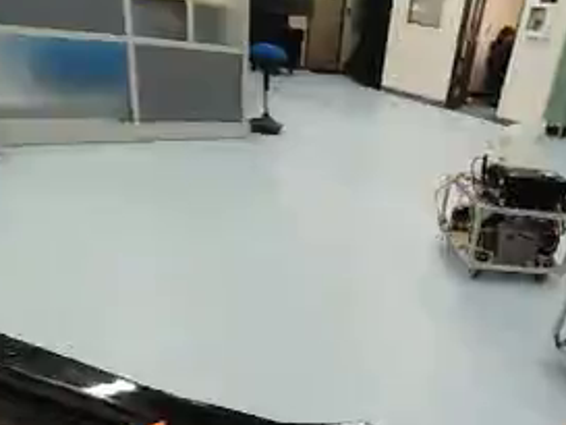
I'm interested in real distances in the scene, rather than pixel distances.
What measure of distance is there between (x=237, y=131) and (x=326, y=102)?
8.946ft

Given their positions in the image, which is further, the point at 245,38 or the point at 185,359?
the point at 245,38

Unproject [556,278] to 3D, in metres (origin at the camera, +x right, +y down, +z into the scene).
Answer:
(1.352, 0.305, 2.263)

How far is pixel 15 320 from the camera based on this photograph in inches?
67.11

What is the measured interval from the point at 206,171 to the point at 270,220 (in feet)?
2.995

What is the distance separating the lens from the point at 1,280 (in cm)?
195.0

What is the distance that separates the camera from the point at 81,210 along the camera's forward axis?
2.661 m

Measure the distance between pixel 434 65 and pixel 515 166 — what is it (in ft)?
19.731

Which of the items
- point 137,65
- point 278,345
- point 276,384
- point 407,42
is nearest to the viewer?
point 276,384

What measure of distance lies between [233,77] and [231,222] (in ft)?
6.423

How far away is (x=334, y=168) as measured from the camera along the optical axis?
3837 millimetres

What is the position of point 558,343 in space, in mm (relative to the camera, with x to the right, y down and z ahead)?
(960, 439, 1550)

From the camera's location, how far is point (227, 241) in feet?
7.890

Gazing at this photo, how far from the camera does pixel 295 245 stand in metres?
2.417

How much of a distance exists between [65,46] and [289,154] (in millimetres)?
1548

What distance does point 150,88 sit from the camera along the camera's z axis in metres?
3.973

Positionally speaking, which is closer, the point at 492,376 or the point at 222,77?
the point at 492,376

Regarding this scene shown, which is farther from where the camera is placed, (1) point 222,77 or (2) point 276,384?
(1) point 222,77

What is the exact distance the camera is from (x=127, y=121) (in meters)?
3.948

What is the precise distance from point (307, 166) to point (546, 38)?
447.9 centimetres

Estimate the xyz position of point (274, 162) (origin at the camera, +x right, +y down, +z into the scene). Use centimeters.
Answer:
(-3.9, -33.6, 383.3)

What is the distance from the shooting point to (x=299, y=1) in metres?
8.695

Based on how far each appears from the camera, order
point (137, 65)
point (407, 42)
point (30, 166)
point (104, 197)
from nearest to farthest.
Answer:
point (104, 197), point (30, 166), point (137, 65), point (407, 42)
